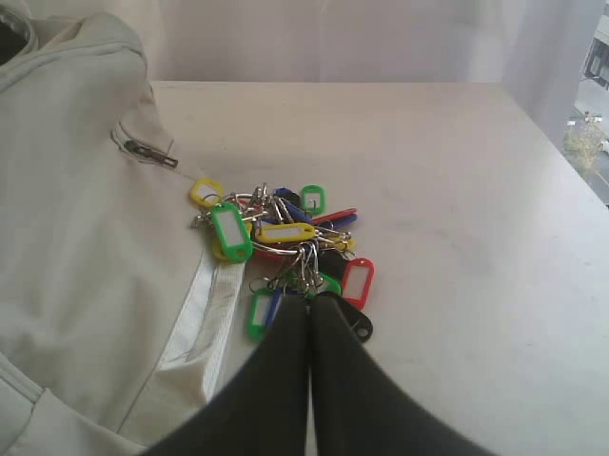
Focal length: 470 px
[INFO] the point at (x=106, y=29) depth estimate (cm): 30.4
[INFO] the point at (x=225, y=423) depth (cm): 6.7
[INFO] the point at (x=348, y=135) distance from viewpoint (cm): 56.5
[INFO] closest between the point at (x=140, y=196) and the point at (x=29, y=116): point at (x=29, y=116)
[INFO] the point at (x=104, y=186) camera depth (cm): 32.0
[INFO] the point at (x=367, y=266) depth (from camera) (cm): 35.5
